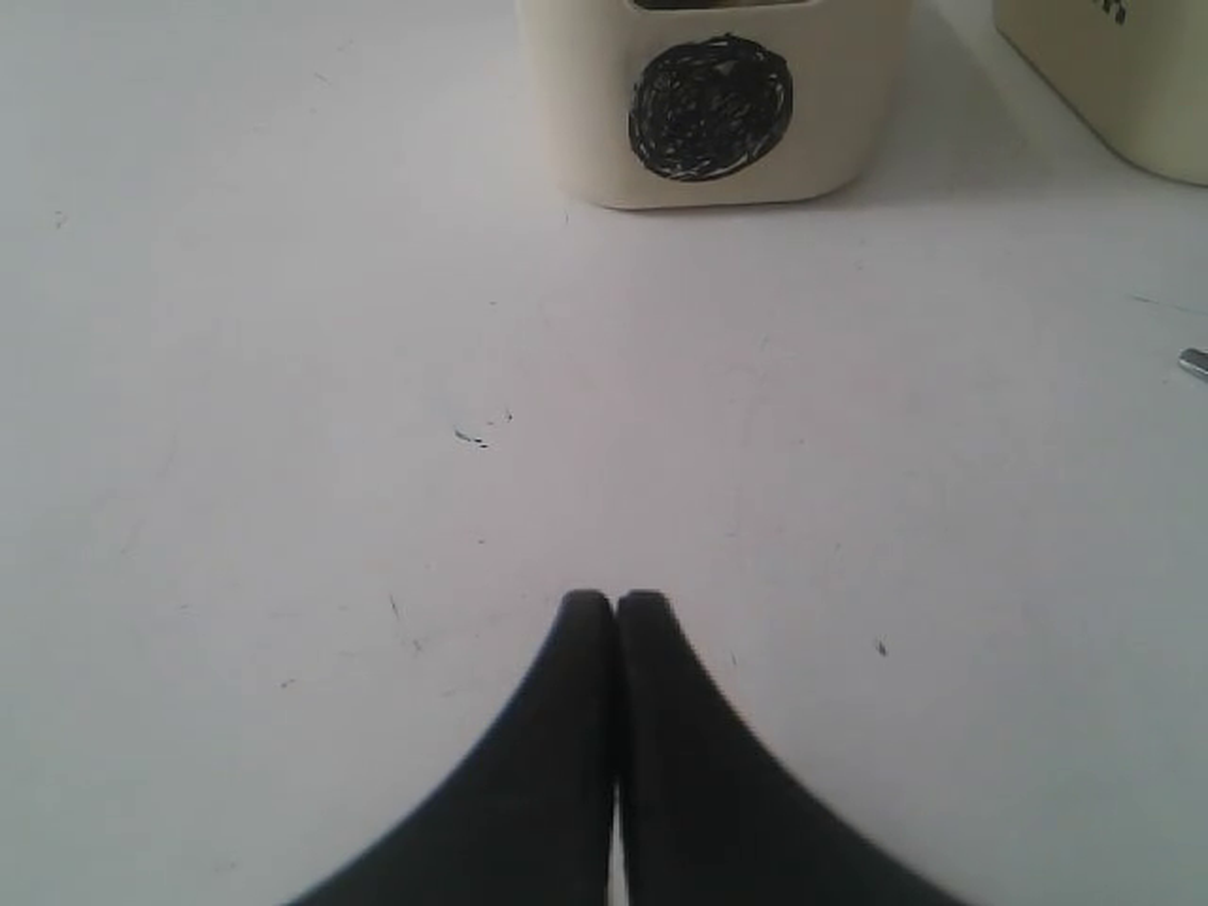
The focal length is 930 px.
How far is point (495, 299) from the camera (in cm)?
38.5
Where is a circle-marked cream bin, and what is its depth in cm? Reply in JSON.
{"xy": [723, 104], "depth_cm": 38.3}
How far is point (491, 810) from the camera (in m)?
0.071
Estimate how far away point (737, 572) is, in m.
0.277
